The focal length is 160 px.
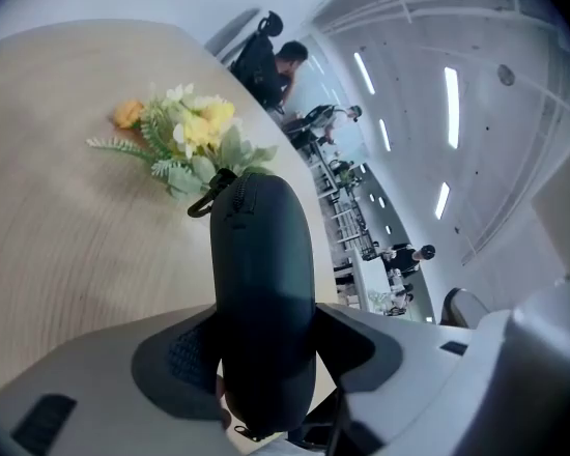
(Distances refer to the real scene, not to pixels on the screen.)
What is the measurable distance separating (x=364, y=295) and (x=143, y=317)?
5.002ft

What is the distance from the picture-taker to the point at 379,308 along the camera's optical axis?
4.186 ft

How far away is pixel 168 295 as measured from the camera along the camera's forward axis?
0.379 ft

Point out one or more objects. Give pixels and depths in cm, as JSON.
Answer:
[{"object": "case", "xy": [257, 266], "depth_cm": 8.3}]

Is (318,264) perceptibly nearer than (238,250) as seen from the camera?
No

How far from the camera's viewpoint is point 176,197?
15.4 cm

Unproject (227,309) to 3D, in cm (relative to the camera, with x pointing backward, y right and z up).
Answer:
(-8.2, -3.3, -4.8)

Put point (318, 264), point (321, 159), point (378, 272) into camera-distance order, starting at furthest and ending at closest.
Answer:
point (321, 159), point (378, 272), point (318, 264)

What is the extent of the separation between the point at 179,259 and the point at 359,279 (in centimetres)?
154.1

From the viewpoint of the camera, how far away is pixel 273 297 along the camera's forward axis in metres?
0.081

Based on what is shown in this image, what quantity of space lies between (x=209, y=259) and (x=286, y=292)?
0.408 feet

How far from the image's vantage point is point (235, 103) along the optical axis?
0.405 metres

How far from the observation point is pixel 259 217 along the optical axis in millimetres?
87

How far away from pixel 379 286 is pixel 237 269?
171.7 cm

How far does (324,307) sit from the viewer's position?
10.2 cm

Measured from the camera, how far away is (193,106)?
0.417 ft

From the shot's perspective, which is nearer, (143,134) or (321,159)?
(143,134)

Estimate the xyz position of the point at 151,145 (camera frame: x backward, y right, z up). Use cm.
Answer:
(-12.3, -14.2, 9.1)
